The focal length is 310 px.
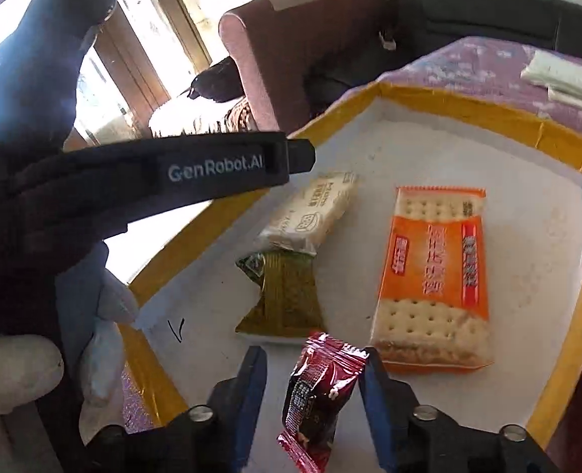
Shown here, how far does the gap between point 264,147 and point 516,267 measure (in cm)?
15.7

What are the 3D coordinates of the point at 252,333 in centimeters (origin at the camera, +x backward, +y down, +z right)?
(-16.5, 5.3, -2.2)

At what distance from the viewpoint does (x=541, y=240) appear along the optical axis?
150 millimetres

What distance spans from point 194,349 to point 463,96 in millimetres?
293

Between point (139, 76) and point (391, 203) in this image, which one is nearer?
point (391, 203)

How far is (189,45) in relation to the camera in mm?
2609

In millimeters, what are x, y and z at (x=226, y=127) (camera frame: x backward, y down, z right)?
(-1562, -585, -346)

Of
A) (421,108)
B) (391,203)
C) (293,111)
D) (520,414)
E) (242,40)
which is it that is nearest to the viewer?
(520,414)

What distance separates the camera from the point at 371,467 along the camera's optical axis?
0.106m

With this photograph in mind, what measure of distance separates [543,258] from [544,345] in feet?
0.191

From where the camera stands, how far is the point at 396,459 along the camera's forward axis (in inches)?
2.22

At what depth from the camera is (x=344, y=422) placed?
4.93 inches

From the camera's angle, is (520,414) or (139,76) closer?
(520,414)

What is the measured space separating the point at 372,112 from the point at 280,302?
21.5 centimetres

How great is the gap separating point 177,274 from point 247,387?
0.467 feet

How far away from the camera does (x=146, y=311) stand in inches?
7.80

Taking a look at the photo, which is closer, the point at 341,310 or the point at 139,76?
the point at 341,310

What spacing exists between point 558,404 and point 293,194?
216 mm

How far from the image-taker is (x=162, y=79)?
2598mm

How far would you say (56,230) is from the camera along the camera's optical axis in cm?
5.1

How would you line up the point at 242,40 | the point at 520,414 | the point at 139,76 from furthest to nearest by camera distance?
the point at 139,76 > the point at 242,40 > the point at 520,414

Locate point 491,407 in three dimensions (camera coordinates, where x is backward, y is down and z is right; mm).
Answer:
(-104, 76, 93)

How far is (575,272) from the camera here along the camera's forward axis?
0.127m
